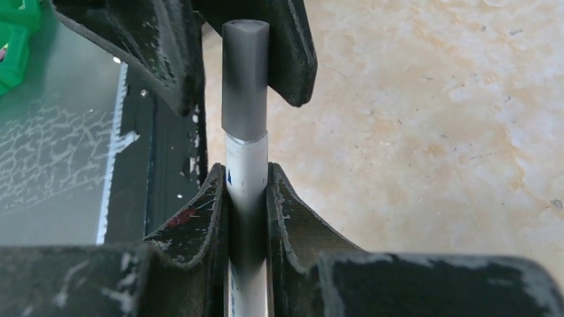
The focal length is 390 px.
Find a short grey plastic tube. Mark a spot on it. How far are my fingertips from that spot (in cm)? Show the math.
Where the fingertips would meet: at (251, 173), depth ~ 14.9 cm
Short grey plastic tube: at (244, 32), depth ~ 9.8 cm
Forward = object depth - fingertip depth = 9.8 - 14.9 = -5.1 cm
Right of the fingertips ~ 0.0 cm
Down from the fingertips ~ -4.3 cm
Straight-line distance = sqrt(forward**2 + right**2 + down**2) = sqrt((-5.1)**2 + 0.0**2 + (-4.3)**2) = 6.7 cm
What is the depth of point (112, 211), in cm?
41.7
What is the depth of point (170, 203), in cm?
39.2
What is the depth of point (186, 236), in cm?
8.0
